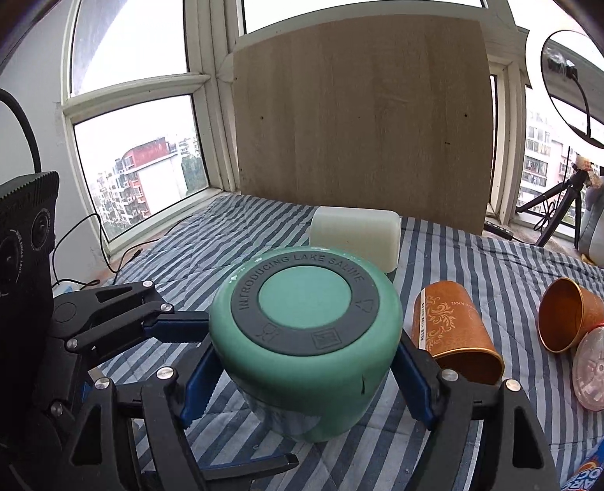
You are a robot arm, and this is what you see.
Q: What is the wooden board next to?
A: The wooden board is in front of the windows.
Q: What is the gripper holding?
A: The gripper's jaws are around a green rounded object with a dark ring on top.
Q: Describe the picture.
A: A black gripper reaches around a green rounded object on a striped cloth, with cups and a wooden board nearby and windows behind.
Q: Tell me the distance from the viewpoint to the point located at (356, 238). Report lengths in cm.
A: Approx. 25.3 centimeters.
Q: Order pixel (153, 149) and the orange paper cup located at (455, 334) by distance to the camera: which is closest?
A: The orange paper cup located at (455, 334).
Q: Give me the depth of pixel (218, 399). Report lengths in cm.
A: Approx. 15.8 centimeters.
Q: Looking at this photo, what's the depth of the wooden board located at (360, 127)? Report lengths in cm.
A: Approx. 39.3 centimeters.
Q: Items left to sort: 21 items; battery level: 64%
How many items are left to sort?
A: There are 21 items left to sort.
